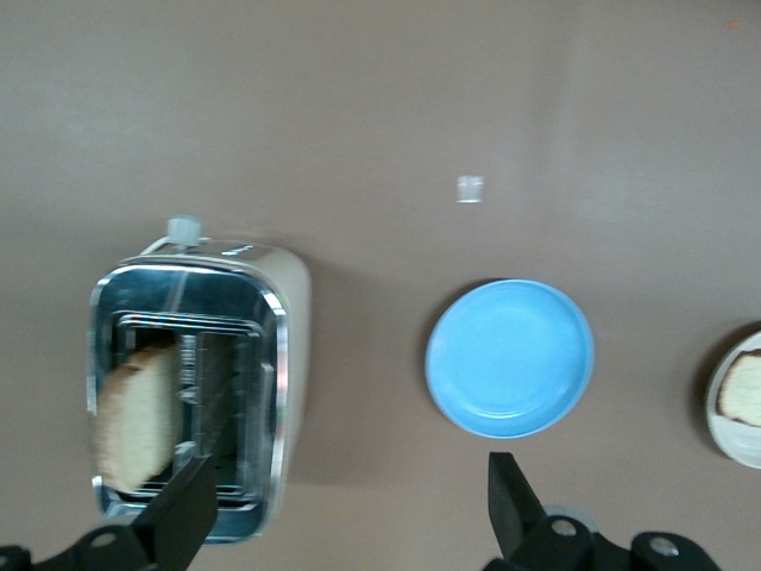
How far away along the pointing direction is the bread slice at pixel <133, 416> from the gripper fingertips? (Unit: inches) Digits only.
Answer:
6.6
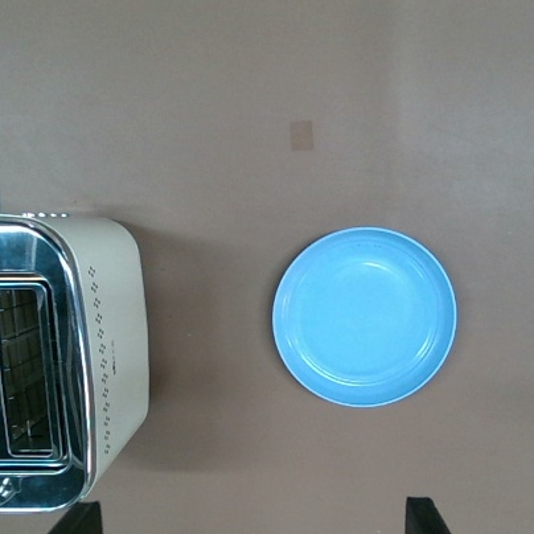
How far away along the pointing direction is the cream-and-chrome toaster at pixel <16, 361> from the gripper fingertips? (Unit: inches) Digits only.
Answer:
10.1
